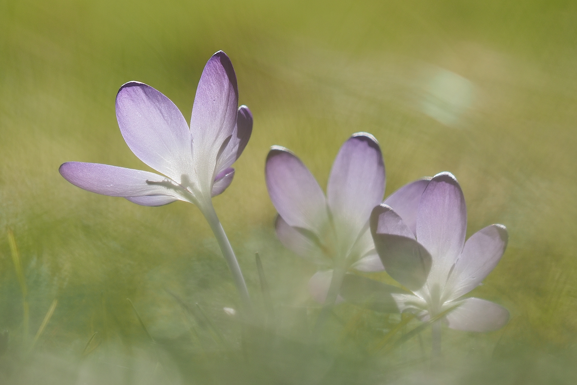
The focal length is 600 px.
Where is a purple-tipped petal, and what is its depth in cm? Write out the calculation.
Pixel: (116, 180)
Endpoints: (59, 169), (177, 188)
Apparent size = √((177 − 59)² + (188 − 169)²) = 120 px
Real size ≈ 3.1 cm
Depth = focal length × real size / apparent size = 600 × 3.1 / 120 = 15.5 cm
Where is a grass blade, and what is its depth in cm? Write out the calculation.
Pixel: (20, 282)
Endpoints: (11, 230), (26, 338)
Apparent size = √((26 − 11)² + (338 − 230)²) = 109 px
Real size ≈ 2.9 cm
Depth = focal length × real size / apparent size = 600 × 2.9 / 109 = 16.0 cm
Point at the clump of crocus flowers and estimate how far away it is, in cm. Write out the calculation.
Pixel: (306, 210)
Endpoints: (119, 121), (506, 311)
Apparent size = √((506 − 119)² + (311 − 121)²) = 431 px
Real size ≈ 11.6 cm
Depth = focal length × real size / apparent size = 600 × 11.6 / 431 = 16.1 cm
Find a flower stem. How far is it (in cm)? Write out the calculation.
Pixel: (228, 254)
Endpoints: (206, 205), (250, 311)
Apparent size = √((250 − 206)² + (311 − 205)²) = 115 px
Real size ≈ 3.2 cm
Depth = focal length × real size / apparent size = 600 × 3.2 / 115 = 16.7 cm
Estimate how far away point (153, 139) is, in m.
0.16
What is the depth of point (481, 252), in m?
0.15
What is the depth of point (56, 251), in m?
0.22
